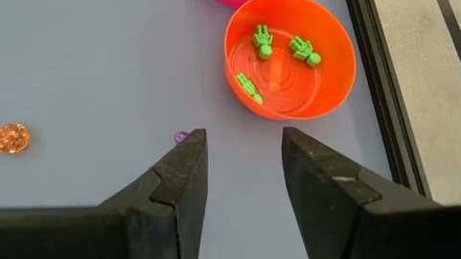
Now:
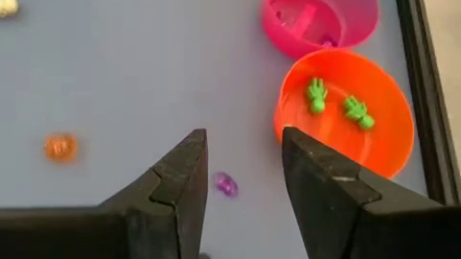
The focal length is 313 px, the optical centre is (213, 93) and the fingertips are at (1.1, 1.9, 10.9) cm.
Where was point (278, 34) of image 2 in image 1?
out of view
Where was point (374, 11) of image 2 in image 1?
out of view
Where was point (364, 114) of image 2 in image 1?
[310, 52]
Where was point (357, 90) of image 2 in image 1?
[301, 30]
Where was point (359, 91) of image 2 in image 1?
[303, 31]
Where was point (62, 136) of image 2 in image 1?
[12, 127]
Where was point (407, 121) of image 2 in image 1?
[349, 51]
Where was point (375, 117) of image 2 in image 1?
[320, 53]
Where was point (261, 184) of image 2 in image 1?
[220, 135]
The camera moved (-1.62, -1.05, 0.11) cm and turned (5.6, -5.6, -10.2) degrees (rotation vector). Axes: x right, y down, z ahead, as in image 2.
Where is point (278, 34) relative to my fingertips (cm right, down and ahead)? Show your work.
Same point in image 1: out of view, so can't triangulate
Depth ~ 30.4 cm
Right of the camera = (x - centre x) * depth / focal length = (278 - 213) * 30.4 / 313 = 6.3 cm
Down from the camera = (y - centre y) * depth / focal length = (34 - 93) * 30.4 / 313 = -5.7 cm
From the fingertips = (right, down, depth) - fingertips = (6.3, -5.7, 30.4) - (1.1, 1.9, 10.9) = (5.2, -7.6, 19.5) cm
Between the fingers? no
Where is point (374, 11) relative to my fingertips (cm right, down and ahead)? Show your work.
Same point in image 1: out of view, so can't triangulate
Depth ~ 30.7 cm
Right of the camera ~ 16.0 cm
Down from the camera ~ -8.2 cm
From the fingertips = (right, down, depth) - fingertips = (16.0, -8.2, 30.7) - (1.1, 1.9, 10.9) = (14.9, -10.1, 19.8) cm
Between the fingers? no
